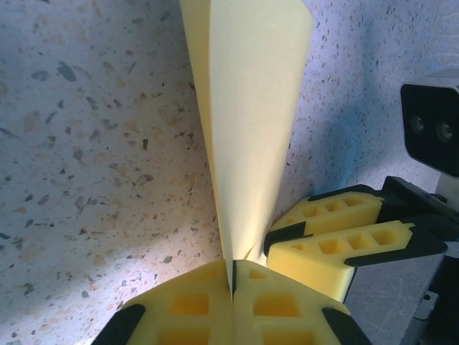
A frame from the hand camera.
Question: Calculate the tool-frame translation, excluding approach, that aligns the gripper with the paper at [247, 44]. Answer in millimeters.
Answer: 4 mm right, 69 mm up.

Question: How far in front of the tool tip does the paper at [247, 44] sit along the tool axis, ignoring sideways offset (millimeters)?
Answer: About 24 mm.

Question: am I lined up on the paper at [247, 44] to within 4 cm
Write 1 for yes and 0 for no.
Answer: 0

